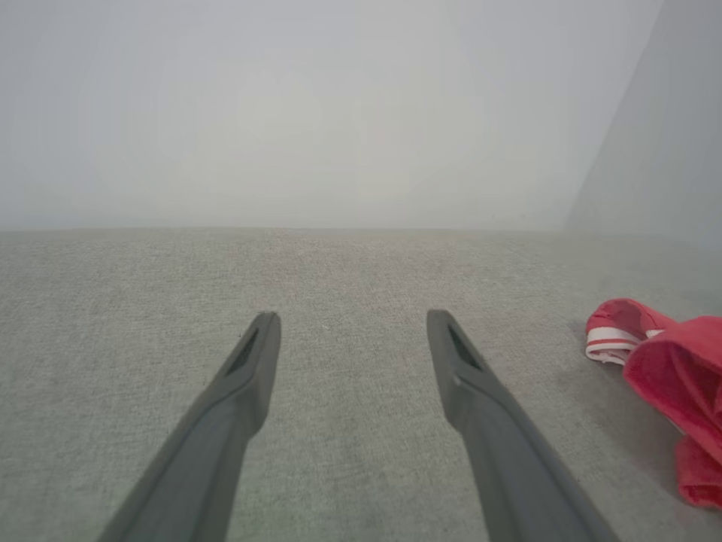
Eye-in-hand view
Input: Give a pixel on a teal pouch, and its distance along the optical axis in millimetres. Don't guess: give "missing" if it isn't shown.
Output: missing
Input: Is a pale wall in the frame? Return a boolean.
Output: True
